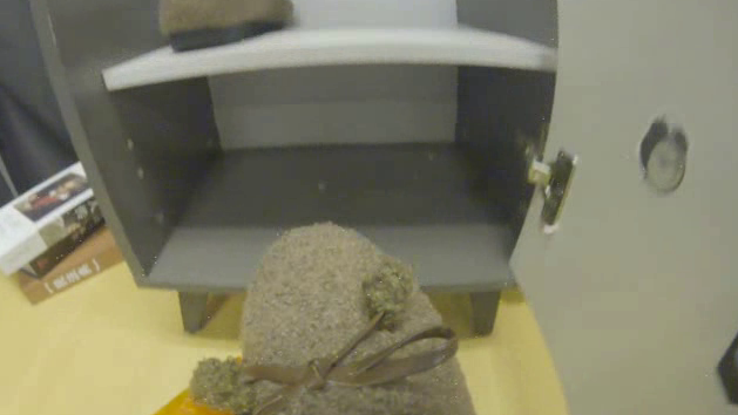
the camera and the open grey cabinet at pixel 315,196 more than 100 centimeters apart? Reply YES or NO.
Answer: NO
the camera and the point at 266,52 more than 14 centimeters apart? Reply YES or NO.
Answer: YES
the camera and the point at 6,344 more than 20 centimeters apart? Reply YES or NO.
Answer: YES
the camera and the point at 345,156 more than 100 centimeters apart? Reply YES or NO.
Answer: NO
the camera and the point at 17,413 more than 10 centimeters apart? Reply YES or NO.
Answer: YES
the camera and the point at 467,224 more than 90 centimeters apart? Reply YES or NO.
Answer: NO
